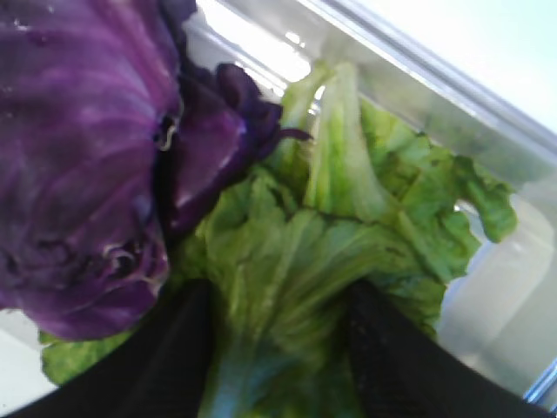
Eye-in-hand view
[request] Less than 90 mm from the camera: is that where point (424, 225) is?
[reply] no
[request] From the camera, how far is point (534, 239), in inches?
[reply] approximately 5.1 in
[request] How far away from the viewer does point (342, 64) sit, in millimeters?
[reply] approximately 114 mm
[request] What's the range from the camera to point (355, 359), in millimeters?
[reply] approximately 78 mm
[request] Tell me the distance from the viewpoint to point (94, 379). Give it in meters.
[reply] approximately 0.071 m
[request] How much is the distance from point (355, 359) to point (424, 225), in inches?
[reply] approximately 2.0 in
